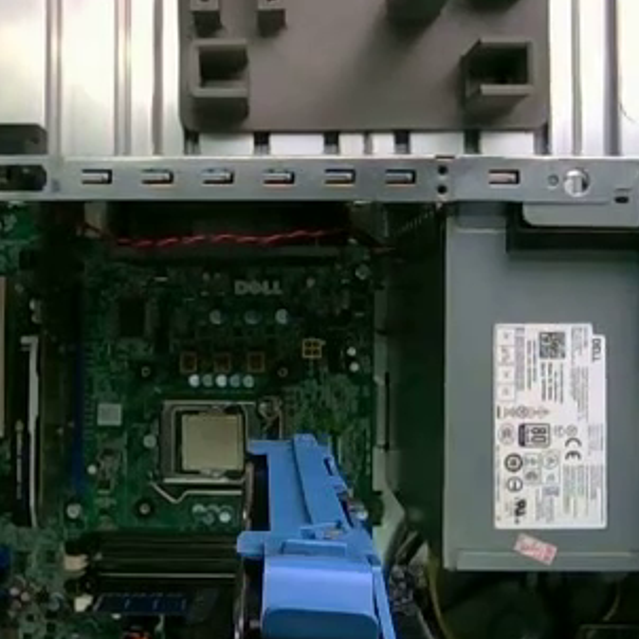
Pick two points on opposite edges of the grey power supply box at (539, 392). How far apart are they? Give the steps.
True size ≈ 12.7 cm
Edges: (537, 569), (542, 232)
Size in the image = √((542 − 537)² + (569 − 232)²) = 337 px
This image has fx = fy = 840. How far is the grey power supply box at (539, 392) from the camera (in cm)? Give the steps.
Distance from the camera = focal length × true size / size in the image = 840 × 12.7 / 337 = 31.7 cm
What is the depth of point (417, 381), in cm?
37.9
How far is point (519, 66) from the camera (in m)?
0.44
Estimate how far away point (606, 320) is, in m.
0.32
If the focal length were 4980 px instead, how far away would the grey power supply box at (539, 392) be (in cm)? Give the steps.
Distance from the camera = focal length × true size / size in the image = 4980 × 12.7 / 337 = 187.7 cm
